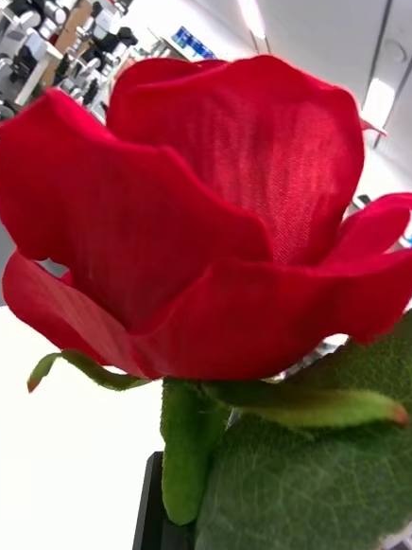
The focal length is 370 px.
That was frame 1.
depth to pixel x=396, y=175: 5.5m
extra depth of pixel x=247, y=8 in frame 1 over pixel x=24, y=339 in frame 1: 4.3m
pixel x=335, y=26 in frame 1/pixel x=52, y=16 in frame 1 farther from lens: pixel x=335, y=26 in frame 1
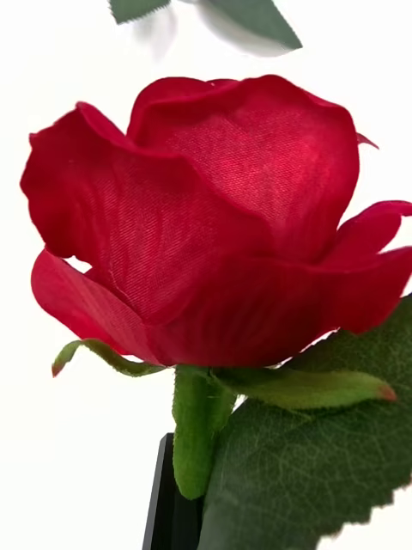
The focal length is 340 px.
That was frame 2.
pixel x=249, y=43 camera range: 0.2m
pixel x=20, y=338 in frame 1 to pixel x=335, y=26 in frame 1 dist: 4.7m
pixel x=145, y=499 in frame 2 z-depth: 0.2m
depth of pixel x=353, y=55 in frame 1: 4.2m
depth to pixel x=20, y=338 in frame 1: 0.6m
